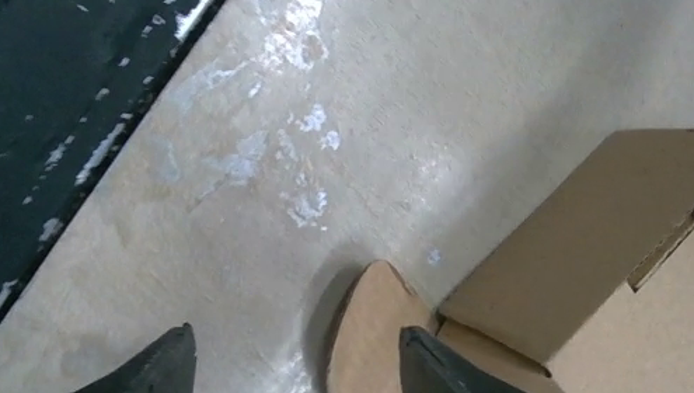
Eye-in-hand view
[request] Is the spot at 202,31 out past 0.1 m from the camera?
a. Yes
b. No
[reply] a
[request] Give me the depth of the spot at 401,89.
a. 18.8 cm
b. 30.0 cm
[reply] a
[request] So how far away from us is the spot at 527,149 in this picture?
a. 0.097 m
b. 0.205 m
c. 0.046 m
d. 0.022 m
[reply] b
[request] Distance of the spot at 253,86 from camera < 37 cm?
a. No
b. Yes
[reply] b
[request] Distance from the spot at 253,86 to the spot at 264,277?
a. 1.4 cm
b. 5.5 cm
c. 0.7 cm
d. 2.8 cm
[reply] b
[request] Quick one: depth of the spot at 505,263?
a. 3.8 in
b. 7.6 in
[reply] b
